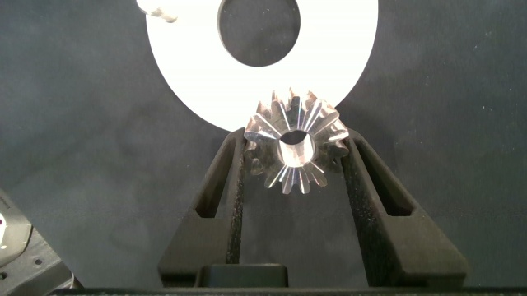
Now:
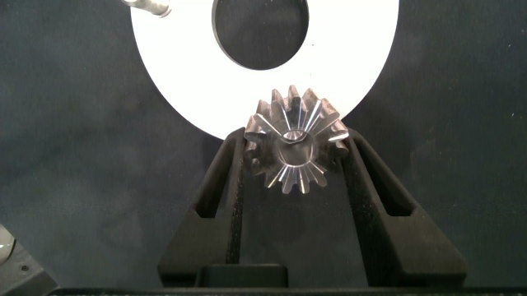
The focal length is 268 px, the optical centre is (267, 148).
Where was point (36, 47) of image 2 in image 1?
[63, 52]
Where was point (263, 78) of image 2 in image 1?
[262, 76]
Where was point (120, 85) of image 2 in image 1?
[135, 84]
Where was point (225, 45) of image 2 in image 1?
[228, 47]
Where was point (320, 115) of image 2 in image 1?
moved
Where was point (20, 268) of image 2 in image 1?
[34, 262]
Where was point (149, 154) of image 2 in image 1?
[159, 146]
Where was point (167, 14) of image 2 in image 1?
[177, 21]
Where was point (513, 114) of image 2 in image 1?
[483, 107]
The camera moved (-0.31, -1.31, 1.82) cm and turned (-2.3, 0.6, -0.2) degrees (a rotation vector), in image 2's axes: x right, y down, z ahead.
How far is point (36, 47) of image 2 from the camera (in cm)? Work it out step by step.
Same point in image 1: (63, 52)
Lens distortion: small
Corrected for the turn = (63, 52) rotated by (2.3, -0.6, 0.2) degrees = (56, 38)
Shift in x = 56 - 36 = 20 px
Pixels from centre = 56 - 267 = -211 px
Depth = (focal length * move right - pixels from centre * move ahead) / shift = (268 * (-0.31) - (-211) * 1.82) / 20 = (-83.08 - (-384.02)) / 20 = 300.94 / 20 = 15.0 cm
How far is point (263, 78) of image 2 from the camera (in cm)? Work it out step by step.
Same point in image 1: (262, 76)
Lens distortion: small
Corrected for the turn = (262, 76) rotated by (2.3, -0.6, 0.2) degrees = (259, 64)
Shift in y = 64 - 78 = -14 px
Pixels from centre = 64 - 148 = -84 px
Depth = (focal length * move down - pixels from centre * move ahead) / shift = (268 * (-1.31) - (-84) * 1.82) / (-14) = (-351.08 - (-152.88)) / (-14) = -198.2 / (-14) = 14.2 cm
